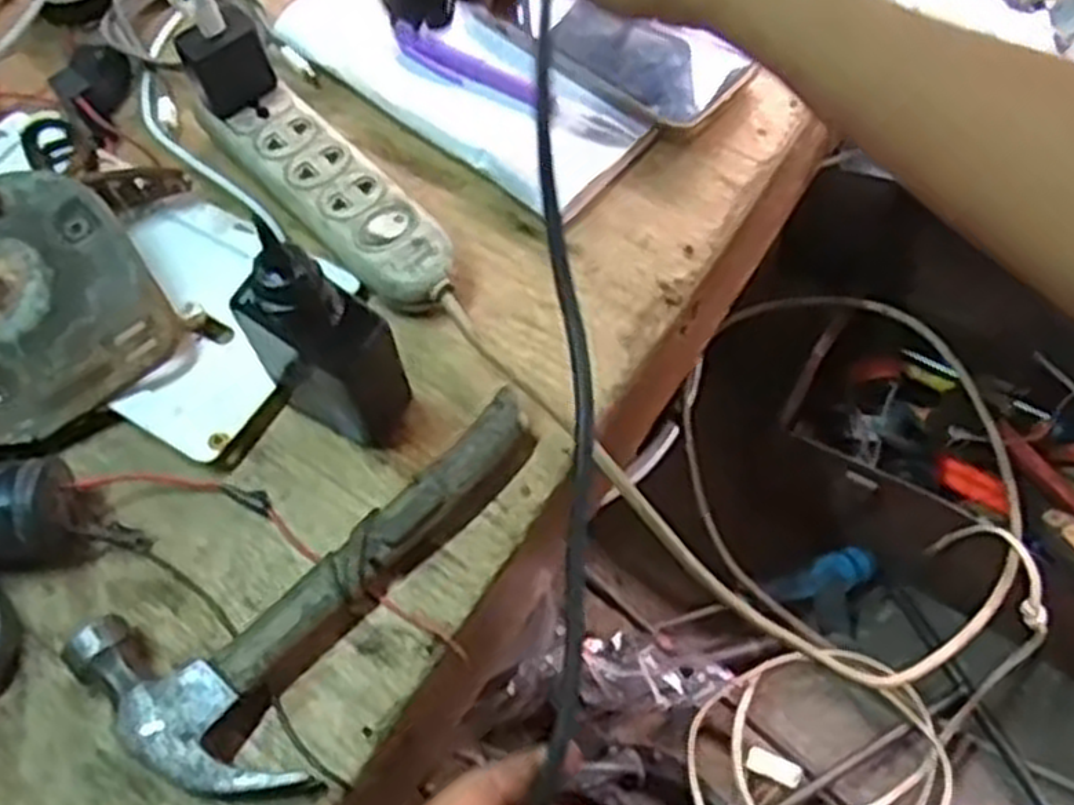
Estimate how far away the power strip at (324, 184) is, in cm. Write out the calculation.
Endpoints: (201, 100), (429, 310)
Actual span ≈ 15.8 cm
Span in the image = sqrt((429 - 201)^2 + (310 - 100)^2) = 310 px
Focal length ≈ 1040 px
Distance from the camera = focal length * actual span / span in the image = 1040 * 15.8 / 310 = 53.0 cm
